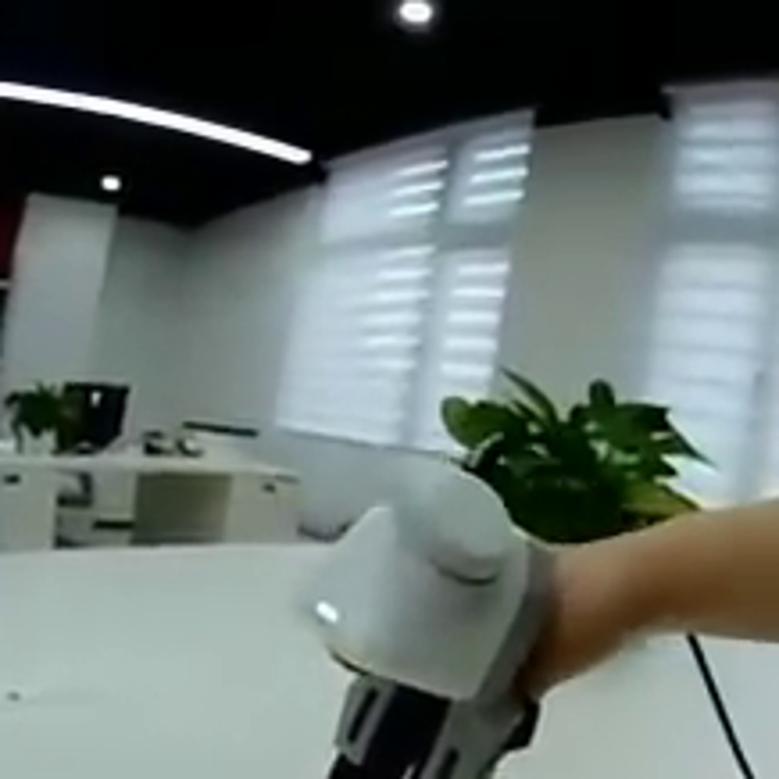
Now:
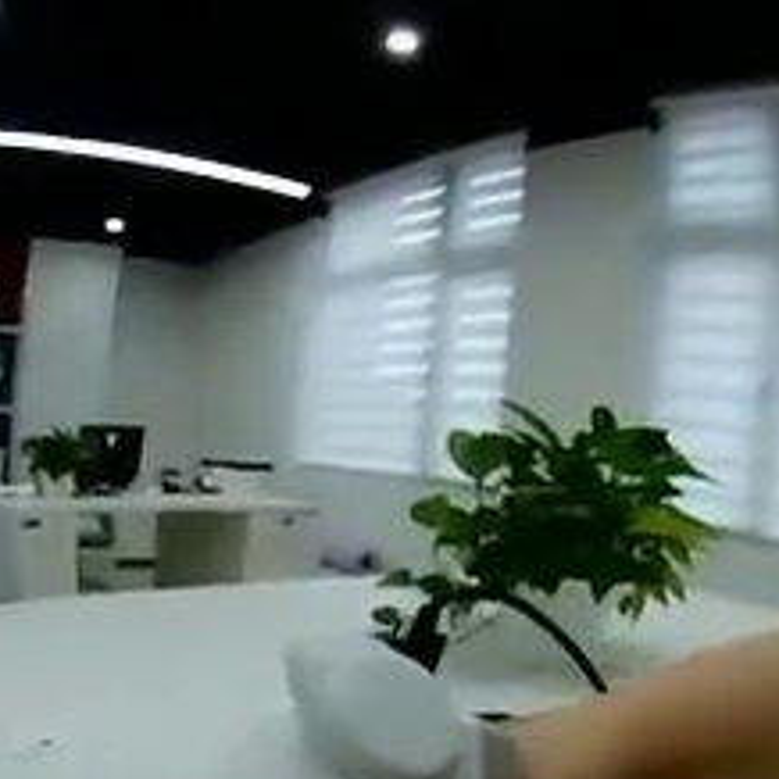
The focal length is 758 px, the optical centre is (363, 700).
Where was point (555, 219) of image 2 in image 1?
[558, 199]
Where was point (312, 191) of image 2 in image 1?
[312, 157]
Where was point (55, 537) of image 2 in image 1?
[34, 494]
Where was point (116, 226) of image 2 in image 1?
[112, 185]
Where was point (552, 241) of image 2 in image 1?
[553, 220]
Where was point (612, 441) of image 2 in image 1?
[610, 416]
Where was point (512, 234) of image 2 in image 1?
[513, 211]
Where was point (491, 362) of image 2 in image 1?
[483, 337]
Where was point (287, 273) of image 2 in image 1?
[282, 239]
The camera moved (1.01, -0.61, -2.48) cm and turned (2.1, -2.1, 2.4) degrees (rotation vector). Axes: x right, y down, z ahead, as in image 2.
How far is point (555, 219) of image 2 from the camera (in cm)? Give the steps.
Same point in image 1: (558, 199)
Lens distortion: too large to triangulate
Depth by eye ≈ 241.7 cm
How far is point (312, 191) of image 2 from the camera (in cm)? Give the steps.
Same point in image 1: (312, 157)
Lens distortion: too large to triangulate
Depth by eye ≈ 342.6 cm
